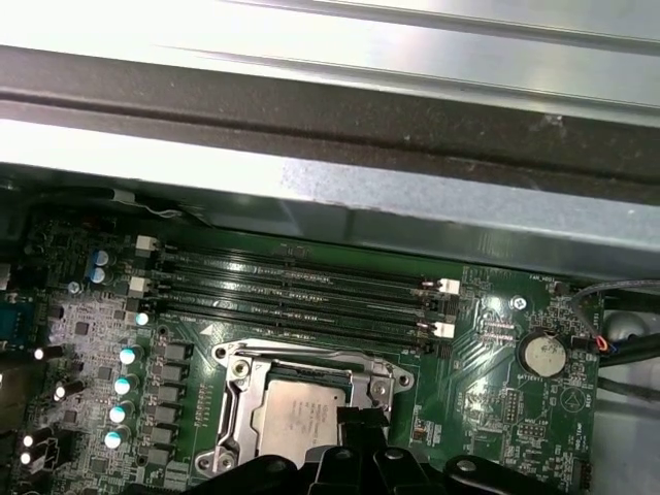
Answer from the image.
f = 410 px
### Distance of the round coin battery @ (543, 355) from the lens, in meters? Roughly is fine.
0.20m.

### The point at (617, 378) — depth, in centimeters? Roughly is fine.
22cm.

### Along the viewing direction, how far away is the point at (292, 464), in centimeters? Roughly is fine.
10cm.

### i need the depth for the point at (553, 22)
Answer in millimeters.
237mm.

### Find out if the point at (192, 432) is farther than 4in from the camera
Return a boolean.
True

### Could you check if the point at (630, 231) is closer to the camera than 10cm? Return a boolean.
True

